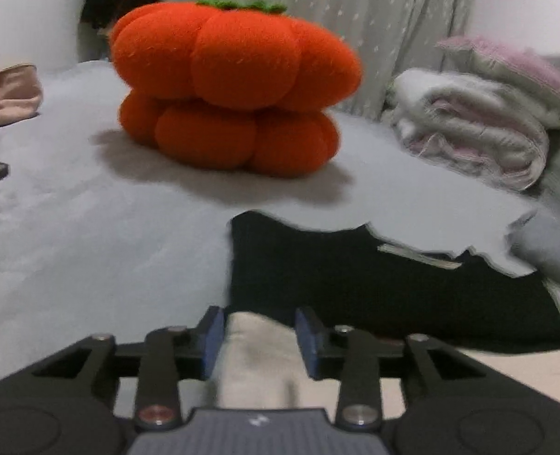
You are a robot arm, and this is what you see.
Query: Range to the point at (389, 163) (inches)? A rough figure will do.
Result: approximately 30 inches
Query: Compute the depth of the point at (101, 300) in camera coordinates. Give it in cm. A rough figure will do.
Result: approximately 20 centimetres
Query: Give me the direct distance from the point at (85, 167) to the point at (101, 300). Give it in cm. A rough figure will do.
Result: approximately 24 centimetres
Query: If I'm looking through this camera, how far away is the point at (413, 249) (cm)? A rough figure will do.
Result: approximately 37 centimetres
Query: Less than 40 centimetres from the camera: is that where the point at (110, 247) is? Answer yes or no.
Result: yes
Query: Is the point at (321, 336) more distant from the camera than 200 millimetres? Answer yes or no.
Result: no
